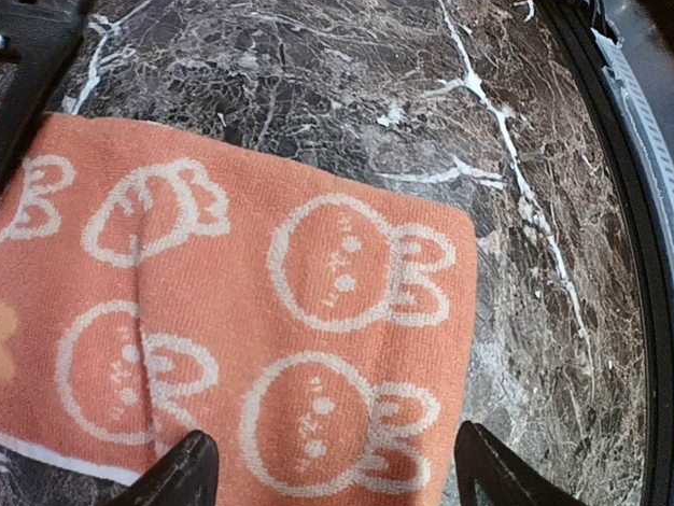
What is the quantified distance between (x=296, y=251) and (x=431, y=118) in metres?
0.11

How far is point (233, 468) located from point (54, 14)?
0.492 ft

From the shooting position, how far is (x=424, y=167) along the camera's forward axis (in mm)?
171

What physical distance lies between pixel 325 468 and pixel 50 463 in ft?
0.33

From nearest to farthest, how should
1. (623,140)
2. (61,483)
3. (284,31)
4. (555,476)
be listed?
(61,483) < (555,476) < (284,31) < (623,140)

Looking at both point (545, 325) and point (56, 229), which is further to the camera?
point (545, 325)

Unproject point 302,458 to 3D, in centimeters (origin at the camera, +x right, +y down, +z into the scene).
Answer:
(-1.1, 6.8, 11.0)

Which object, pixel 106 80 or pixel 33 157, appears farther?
pixel 106 80

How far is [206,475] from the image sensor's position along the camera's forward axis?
0.08 m

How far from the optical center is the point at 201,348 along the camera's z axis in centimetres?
10.5

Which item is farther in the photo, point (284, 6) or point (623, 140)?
point (623, 140)

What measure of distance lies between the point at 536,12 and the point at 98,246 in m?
0.38

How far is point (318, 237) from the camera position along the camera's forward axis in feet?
0.43

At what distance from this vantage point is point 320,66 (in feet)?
0.58

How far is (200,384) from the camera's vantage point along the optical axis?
0.330 feet

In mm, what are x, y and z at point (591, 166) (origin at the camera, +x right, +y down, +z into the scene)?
(173, -59, 206)

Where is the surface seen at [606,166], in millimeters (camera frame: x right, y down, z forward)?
(193, -62, 211)

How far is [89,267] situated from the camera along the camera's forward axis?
0.11 metres

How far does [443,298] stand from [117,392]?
121mm

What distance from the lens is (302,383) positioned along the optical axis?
117 millimetres

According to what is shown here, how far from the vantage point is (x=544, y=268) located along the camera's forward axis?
17.1 cm

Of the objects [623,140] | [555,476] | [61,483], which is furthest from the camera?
[623,140]

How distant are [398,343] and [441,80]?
15.4 cm
